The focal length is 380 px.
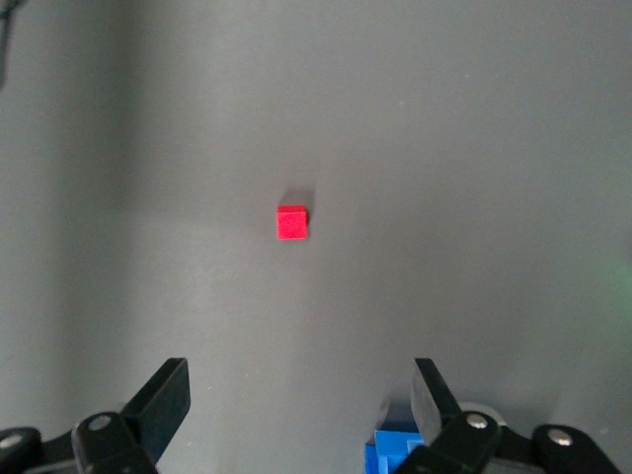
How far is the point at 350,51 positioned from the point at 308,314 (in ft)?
1.175

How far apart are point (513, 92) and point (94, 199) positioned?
55.2 cm

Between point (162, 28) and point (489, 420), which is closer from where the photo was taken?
point (489, 420)

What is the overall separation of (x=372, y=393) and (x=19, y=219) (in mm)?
571

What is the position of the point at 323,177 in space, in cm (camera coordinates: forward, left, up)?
(49.9, -0.6, 8.0)

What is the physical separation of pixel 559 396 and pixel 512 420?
0.090 metres

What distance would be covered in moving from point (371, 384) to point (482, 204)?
1.086 feet

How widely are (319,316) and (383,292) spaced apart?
10.1 cm

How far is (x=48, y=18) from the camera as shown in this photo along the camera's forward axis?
41.8cm

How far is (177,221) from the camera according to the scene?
0.506 m

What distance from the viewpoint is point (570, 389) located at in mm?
652

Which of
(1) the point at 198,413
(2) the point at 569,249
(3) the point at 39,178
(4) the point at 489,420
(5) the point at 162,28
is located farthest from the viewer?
(1) the point at 198,413

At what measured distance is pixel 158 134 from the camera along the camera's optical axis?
467 millimetres

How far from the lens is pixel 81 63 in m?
0.435

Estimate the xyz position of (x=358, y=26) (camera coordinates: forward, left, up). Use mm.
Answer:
(440, -47, 246)

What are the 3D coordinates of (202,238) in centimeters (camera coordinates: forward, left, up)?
(51.6, 15.6, 0.0)

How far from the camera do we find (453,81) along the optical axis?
46.8 centimetres

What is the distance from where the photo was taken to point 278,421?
2.086ft

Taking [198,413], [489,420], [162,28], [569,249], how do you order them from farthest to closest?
[198,413] > [569,249] > [162,28] > [489,420]

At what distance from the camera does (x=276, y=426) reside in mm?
639

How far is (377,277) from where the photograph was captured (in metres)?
0.555

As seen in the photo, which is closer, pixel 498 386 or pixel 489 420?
pixel 489 420

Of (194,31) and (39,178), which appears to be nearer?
(194,31)
